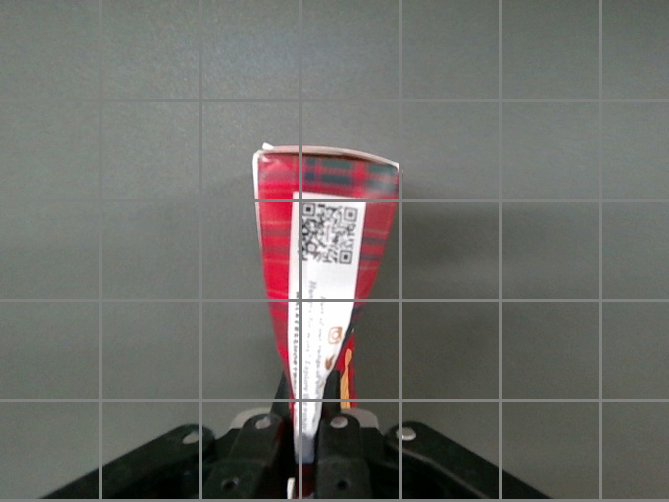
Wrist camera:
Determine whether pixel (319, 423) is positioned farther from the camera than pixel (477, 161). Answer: No.
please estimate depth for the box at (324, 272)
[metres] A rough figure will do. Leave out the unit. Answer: 0.11
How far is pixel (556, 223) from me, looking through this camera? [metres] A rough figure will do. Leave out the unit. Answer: 0.23
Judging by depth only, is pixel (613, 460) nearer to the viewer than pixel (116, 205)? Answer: No.
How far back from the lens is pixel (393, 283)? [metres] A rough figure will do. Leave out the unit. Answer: 0.24
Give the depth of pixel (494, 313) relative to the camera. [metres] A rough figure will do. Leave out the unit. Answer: 0.25
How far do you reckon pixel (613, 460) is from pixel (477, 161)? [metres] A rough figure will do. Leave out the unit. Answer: 0.22
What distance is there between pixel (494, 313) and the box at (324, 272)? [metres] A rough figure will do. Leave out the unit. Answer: 0.17
